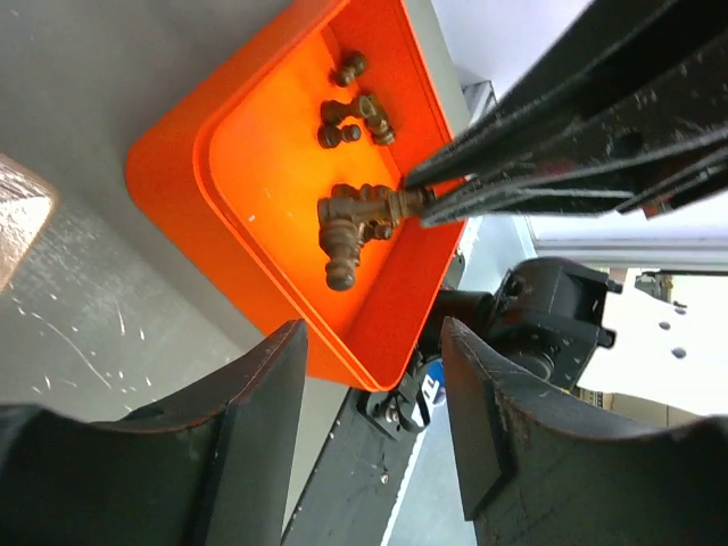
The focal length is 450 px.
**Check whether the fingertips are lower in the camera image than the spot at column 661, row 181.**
Yes.

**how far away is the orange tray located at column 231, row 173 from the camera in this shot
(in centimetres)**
The distance between the camera and the orange tray comes out to 23.7 cm.

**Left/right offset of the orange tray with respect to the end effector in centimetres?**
The lateral move that lines the hand up with the orange tray is 7.6 cm to the left.

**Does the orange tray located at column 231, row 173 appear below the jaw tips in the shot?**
No.

